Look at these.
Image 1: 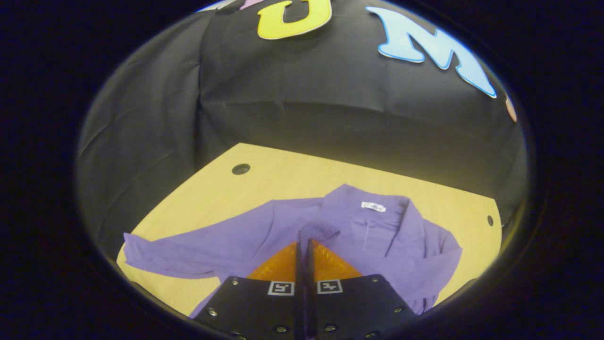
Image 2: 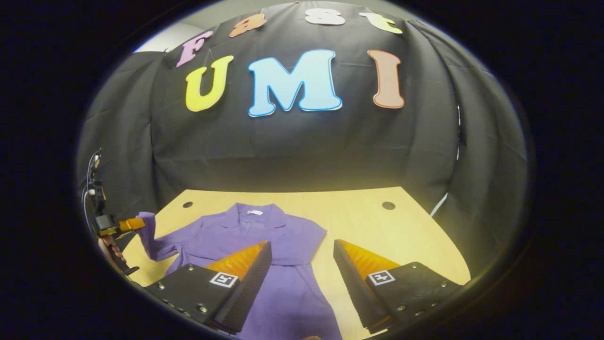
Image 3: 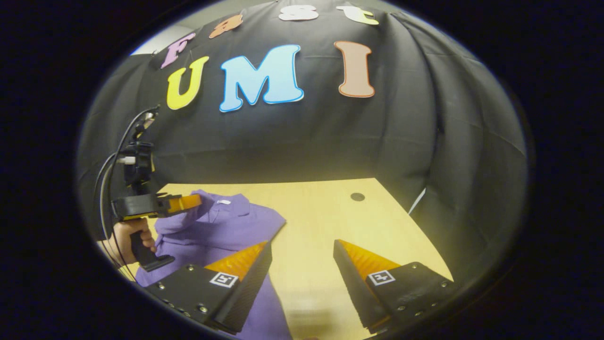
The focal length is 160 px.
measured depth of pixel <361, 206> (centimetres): 46.0
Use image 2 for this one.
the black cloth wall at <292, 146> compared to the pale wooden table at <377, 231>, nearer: pale wooden table
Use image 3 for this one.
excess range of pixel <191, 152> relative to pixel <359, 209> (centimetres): 13.5
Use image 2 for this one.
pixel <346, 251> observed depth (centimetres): 11.8
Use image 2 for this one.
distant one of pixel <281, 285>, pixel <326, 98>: pixel <326, 98>
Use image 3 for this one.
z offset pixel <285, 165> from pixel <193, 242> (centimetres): 31.4
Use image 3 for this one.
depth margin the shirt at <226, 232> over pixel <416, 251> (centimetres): 10.0
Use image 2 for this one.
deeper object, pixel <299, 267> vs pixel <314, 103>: pixel <314, 103>
